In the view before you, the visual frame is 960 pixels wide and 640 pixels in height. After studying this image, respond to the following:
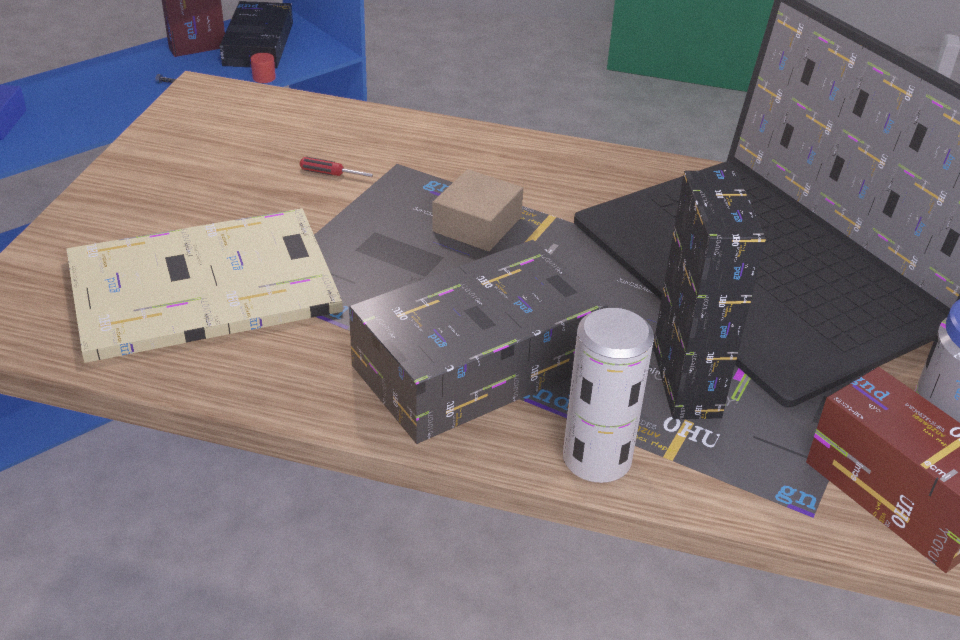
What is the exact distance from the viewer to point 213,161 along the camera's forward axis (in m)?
1.18

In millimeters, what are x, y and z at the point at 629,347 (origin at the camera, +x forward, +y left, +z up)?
(774, -102, -19)

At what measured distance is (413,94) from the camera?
9.982 feet

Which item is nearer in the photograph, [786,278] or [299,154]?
[786,278]

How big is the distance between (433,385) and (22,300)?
40.0cm

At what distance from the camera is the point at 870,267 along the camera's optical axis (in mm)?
1059

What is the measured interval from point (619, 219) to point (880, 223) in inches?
9.46

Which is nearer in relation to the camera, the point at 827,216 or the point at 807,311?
the point at 807,311

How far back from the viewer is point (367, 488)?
197.3 centimetres

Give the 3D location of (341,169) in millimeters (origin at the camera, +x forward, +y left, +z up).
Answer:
(1159, 141, 154)

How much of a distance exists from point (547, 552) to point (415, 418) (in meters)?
1.07

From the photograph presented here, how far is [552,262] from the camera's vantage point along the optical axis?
3.144ft

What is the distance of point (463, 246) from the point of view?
1081 mm

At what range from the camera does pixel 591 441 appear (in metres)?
0.83

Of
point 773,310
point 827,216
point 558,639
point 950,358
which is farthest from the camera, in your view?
point 558,639

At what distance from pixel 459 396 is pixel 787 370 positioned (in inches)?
11.04

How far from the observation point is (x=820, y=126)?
1079 millimetres
